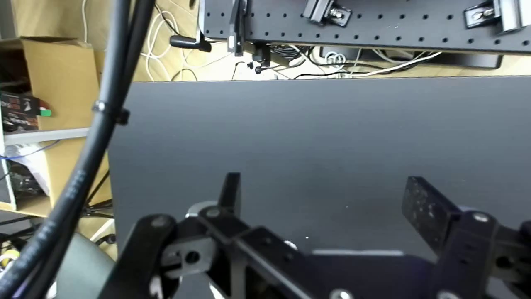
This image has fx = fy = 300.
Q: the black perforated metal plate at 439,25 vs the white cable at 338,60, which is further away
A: The white cable
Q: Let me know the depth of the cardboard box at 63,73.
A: 1.515 meters
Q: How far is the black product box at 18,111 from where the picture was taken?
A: 1.313 meters
